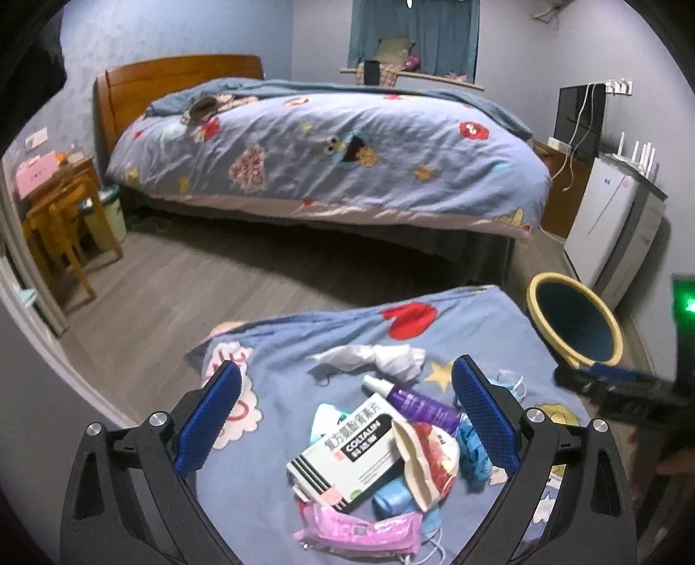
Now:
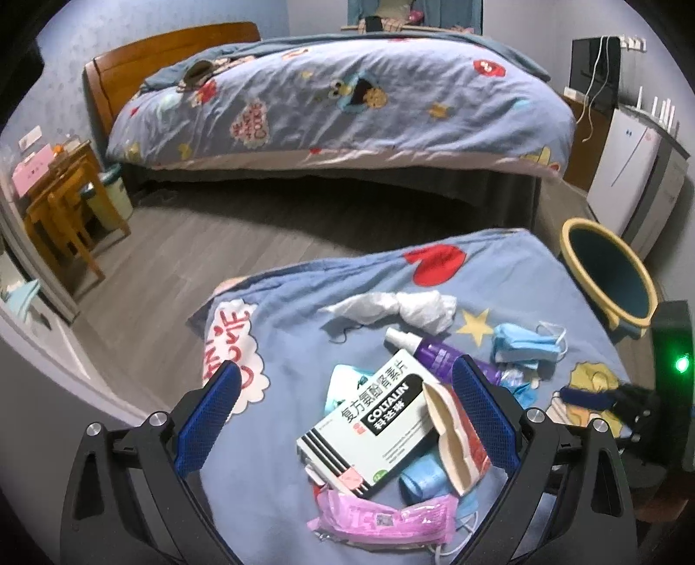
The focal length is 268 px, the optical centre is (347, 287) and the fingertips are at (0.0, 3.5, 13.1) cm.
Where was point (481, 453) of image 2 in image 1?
[442, 477]
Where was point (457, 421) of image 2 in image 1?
[419, 451]
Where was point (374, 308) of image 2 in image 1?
[354, 358]
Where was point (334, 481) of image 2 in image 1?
[317, 498]
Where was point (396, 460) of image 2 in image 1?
[370, 482]
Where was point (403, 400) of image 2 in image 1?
[376, 434]
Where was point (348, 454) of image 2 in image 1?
[329, 476]
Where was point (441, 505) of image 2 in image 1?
[408, 520]
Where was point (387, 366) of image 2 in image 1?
[363, 406]
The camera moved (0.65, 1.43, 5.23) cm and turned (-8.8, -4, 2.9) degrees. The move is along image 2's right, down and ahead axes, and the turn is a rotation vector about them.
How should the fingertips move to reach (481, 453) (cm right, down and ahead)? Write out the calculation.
Match in image 1: (442, 477)
Lens distortion: too large to triangulate
Estimated depth: about 16.9 cm
Right of the camera: about 11.0 cm
Down from the camera: about 13.7 cm
Offset = (right, down, depth) - fingertips = (11.0, 13.7, 16.9) - (0.0, 3.5, 13.1) = (11.0, 10.2, 3.8) cm
Is that point where the fingertips would close? no
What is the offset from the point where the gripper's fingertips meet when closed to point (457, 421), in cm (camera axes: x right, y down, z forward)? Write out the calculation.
Match in image 1: (419, 451)
Lens distortion: too large to triangulate
Estimated depth: about 16.9 cm
Right of the camera: about 8.1 cm
Down from the camera: about 10.0 cm
Offset = (right, down, depth) - fingertips = (8.1, 10.0, 16.9) - (0.0, 3.5, 13.1) = (8.1, 6.5, 3.8) cm
Is that point where the fingertips would close? no
